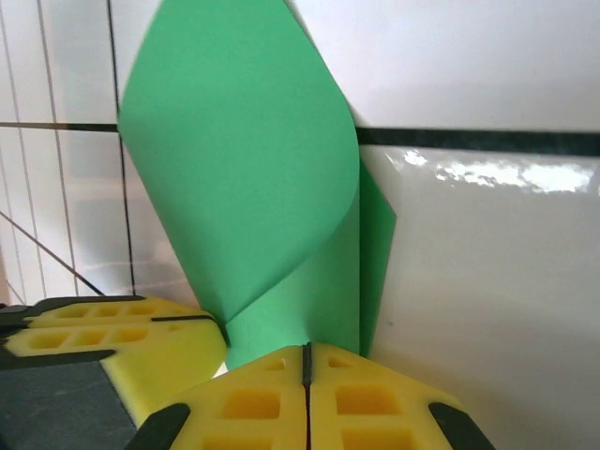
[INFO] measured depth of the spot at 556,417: 2.6 inches.
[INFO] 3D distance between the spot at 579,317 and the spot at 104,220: 8.3 inches.
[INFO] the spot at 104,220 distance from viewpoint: 8.0 inches.
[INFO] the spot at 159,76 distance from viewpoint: 5.2 inches.
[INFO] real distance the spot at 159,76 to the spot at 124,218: 3.2 inches.
